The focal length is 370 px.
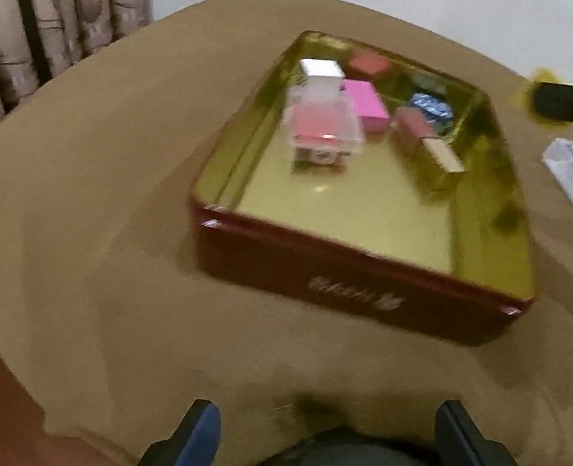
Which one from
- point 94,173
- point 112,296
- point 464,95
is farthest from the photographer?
point 464,95

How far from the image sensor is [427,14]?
52.2 centimetres

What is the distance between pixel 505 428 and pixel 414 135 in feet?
0.717

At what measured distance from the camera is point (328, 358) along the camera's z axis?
17.5 cm

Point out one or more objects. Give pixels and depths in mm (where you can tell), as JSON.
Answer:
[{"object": "lipstick-like tube", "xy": [429, 145], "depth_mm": 262}, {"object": "pink box", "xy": [366, 103], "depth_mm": 289}, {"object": "clear pink-filled box", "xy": [324, 128]}]

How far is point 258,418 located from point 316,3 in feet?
1.985

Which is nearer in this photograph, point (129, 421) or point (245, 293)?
point (129, 421)

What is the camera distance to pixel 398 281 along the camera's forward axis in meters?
0.158

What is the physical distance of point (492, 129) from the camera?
25.4cm

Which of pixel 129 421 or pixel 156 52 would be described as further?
pixel 156 52

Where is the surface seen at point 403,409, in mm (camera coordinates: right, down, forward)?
(59, 88, 164)

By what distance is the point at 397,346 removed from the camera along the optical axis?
0.179 metres

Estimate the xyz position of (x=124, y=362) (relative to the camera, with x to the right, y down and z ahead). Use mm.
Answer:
(-84, 61, 166)

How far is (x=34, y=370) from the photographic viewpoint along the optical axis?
0.528 ft

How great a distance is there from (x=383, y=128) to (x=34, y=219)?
0.275 meters

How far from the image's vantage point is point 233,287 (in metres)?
0.191

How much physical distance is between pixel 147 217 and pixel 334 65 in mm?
194

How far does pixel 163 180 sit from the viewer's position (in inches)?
9.15
